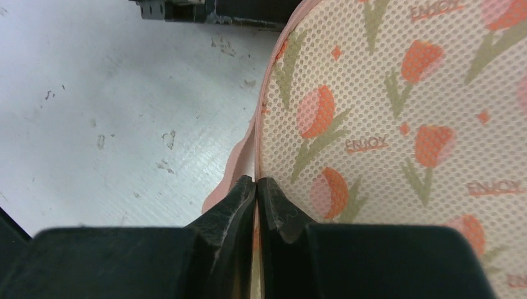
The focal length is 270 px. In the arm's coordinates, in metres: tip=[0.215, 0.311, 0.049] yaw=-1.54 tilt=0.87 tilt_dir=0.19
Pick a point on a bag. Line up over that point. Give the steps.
Bag: at (388, 126)
Going straight down, the gripper lands at: (256, 182)
Offset right in the picture ~ 0.071 m
Offset up in the picture ~ 0.031 m
Picture right, in the arm's axes = (cos(yaw), sin(yaw)) = (cos(-1.54), sin(-1.54)) = (0.031, -1.000)
Picture up, in the arm's axes = (-sin(yaw), cos(yaw)) = (1.000, 0.031)
Move = offset right * picture right + offset up * picture up = 0.071 * (0.031, -1.000) + 0.031 * (1.000, 0.031) = (0.033, -0.070) m
Goal = tip + move = (0.215, 0.311) + (0.033, -0.070) = (0.248, 0.241) m
Length of the move = sqrt(0.033**2 + (-0.070)**2) = 0.077 m
Lined up to begin with (within 0.02 m)? 0.077 >= 0.02, so no
